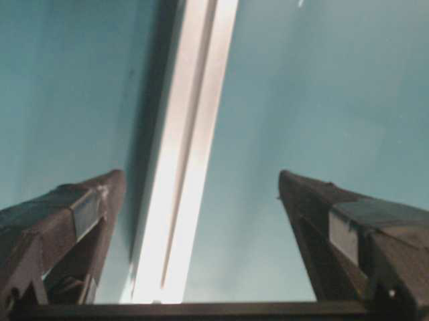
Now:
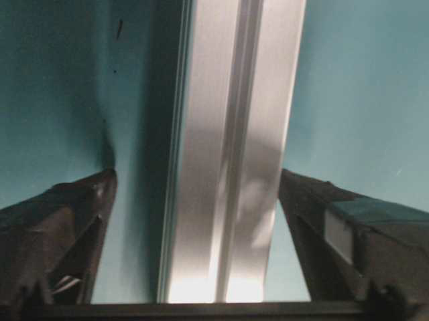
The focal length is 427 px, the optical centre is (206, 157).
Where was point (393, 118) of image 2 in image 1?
[285, 140]
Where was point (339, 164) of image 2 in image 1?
[253, 164]
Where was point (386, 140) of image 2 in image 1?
[281, 153]
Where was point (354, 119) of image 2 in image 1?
[263, 138]
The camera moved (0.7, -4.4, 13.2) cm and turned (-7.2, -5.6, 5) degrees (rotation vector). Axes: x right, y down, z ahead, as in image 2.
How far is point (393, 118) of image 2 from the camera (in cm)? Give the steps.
Same point in image 1: (285, 140)
Lens distortion: small
With the camera's turn undone = (285, 140) rotated by (7.2, 5.6, -5) degrees = (326, 76)
Parallax in x = 326 − 393 = -67 px
Pixels from centre = 326 − 206 = 120 px
Depth = (focal length × move right − pixels from centre × move ahead) ÷ parallax = (427 × 0.7 − 120 × 13.2) ÷ (-67) = (298.9 − 1584) ÷ (-67) = -1285.1 ÷ (-67) = 19.2 cm
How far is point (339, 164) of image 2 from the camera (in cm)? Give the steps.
Same point in image 1: (253, 164)
Lens distortion: small
With the camera's turn undone = (253, 164) rotated by (7.2, 5.6, -5) degrees = (294, 104)
Parallax in y = 104 − 164 = -60 px
Pixels from centre = 104 − 157 = -53 px
Depth = (focal length × move down − pixels from centre × move ahead) ÷ parallax = (427 × (-4.4) − (-53) × 13.2) ÷ (-60) = (-1878.8 − (-699.6)) ÷ (-60) = -1179.2 ÷ (-60) = 19.7 cm
